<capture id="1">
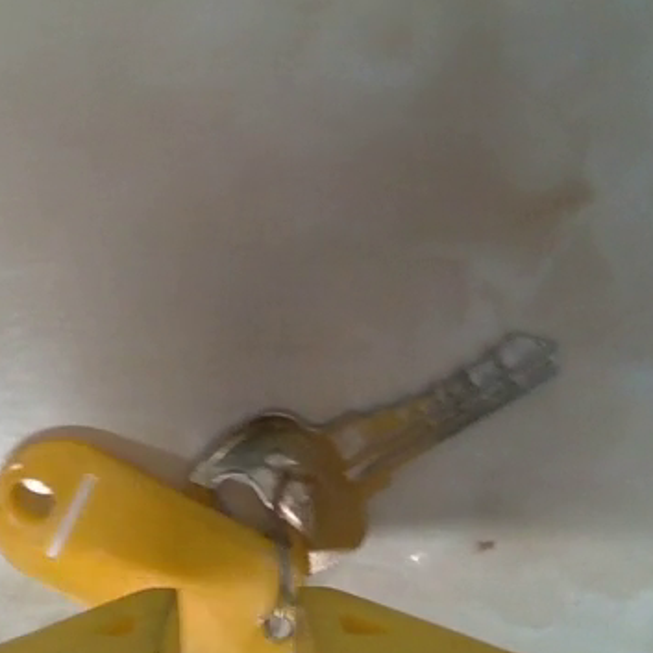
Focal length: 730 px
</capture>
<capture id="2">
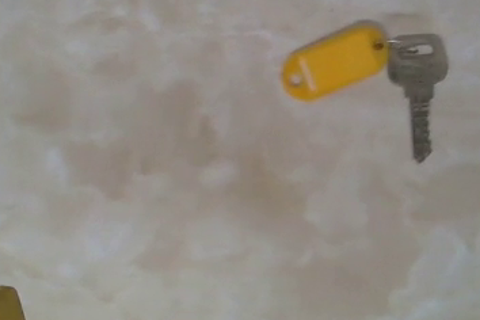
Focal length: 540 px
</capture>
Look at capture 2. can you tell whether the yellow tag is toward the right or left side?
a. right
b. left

a. right

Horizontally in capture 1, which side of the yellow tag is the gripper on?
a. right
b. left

a. right

